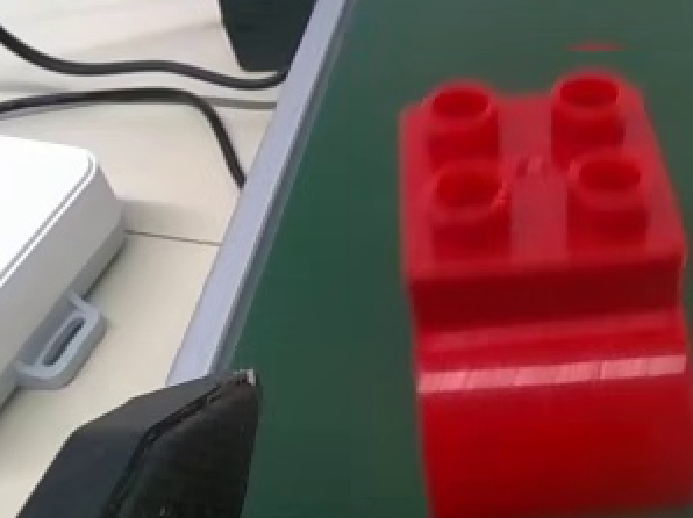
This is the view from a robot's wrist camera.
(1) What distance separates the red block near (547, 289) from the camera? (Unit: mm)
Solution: 108 millimeters
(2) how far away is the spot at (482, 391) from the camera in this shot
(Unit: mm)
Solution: 108 millimeters
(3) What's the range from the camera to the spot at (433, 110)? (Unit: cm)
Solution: 13.0 centimeters
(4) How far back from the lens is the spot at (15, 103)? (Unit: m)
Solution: 0.346 meters
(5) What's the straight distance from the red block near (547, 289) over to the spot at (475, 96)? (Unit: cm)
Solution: 3.5 centimeters
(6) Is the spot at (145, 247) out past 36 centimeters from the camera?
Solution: no
